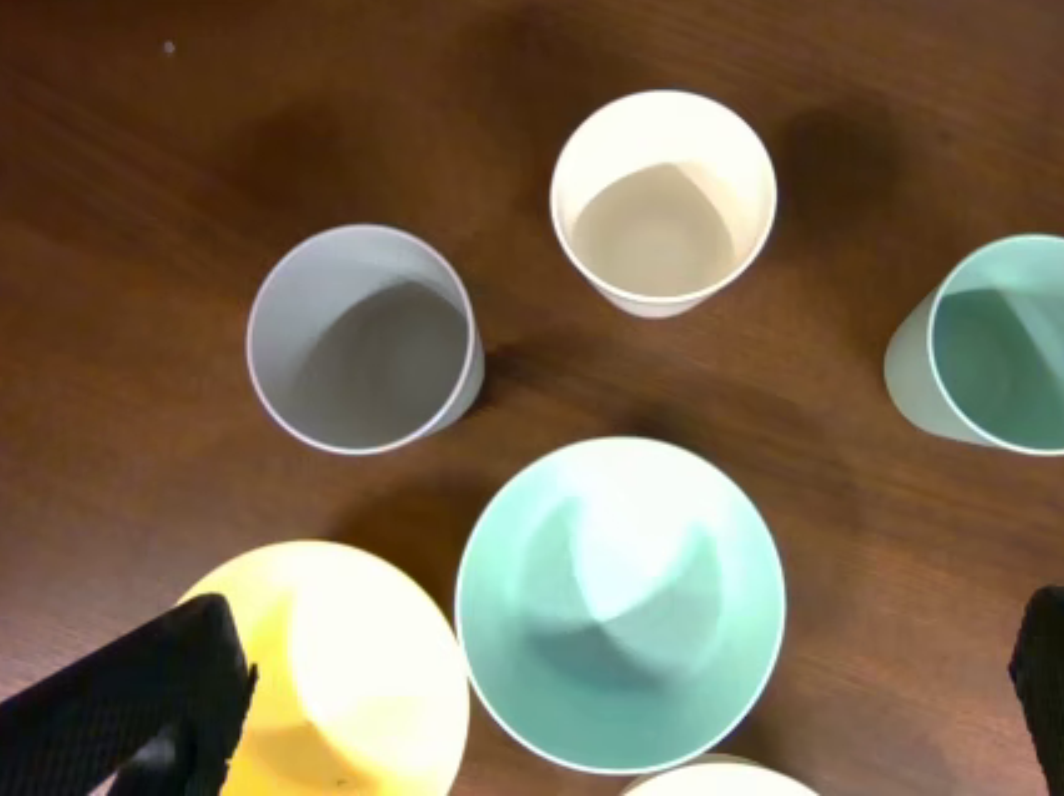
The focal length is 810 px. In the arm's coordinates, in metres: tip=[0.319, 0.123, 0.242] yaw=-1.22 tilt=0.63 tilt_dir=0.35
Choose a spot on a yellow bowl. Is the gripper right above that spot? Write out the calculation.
Yellow bowl: at (355, 722)
Spot straight below the gripper: (633, 533)
Error right in the picture ≈ -0.113 m
Error up in the picture ≈ -0.078 m
Picture right, in the arm's axes = (cos(yaw), sin(yaw)) = (cos(-1.22), sin(-1.22)) = (0.344, -0.939)
Picture up, in the arm's axes = (-sin(yaw), cos(yaw)) = (0.939, 0.344)
Move = error right * picture right + error up * picture up = -0.113 * (0.344, -0.939) + (-0.078) * (0.939, 0.344) = (-0.112, 0.079) m
Target = tip + move = (0.319, 0.123) + (-0.112, 0.079) = (0.207, 0.202) m
Distance to move = sqrt((-0.112)^2 + 0.079^2) = 0.137 m
Lined up (within 0.02 m)? 0.137 >= 0.02, so no
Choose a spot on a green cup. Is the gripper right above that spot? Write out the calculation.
Green cup: at (623, 592)
Spot straight below the gripper: (633, 533)
Error right in the picture ≈ -0.004 m
Error up in the picture ≈ -0.024 m
Picture right, in the arm's axes = (cos(yaw), sin(yaw)) = (cos(-1.22), sin(-1.22)) = (0.344, -0.939)
Picture up, in the arm's axes = (-sin(yaw), cos(yaw)) = (0.939, 0.344)
Move = error right * picture right + error up * picture up = -0.004 * (0.344, -0.939) + (-0.024) * (0.939, 0.344) = (-0.024, -0.004) m
Target = tip + move = (0.319, 0.123) + (-0.024, -0.004) = (0.295, 0.119) m
Distance to move = sqrt((-0.024)^2 + (-0.004)^2) = 0.024 m
Lined up (within 0.02 m)? 0.024 >= 0.02, so no
